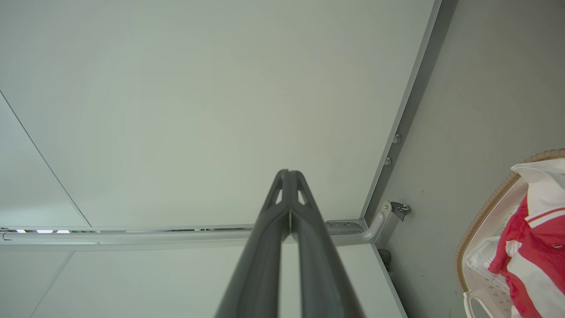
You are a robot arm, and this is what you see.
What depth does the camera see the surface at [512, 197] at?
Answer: ~29.1 centimetres
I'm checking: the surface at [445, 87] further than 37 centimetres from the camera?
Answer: Yes
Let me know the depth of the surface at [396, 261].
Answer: ~75.9 centimetres
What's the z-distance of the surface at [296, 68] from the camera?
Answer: ~55.6 centimetres
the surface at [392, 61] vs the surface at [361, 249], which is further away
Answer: The surface at [361, 249]
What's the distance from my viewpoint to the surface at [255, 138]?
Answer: ~66.1 centimetres
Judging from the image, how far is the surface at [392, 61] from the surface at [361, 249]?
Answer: ~62.0 centimetres
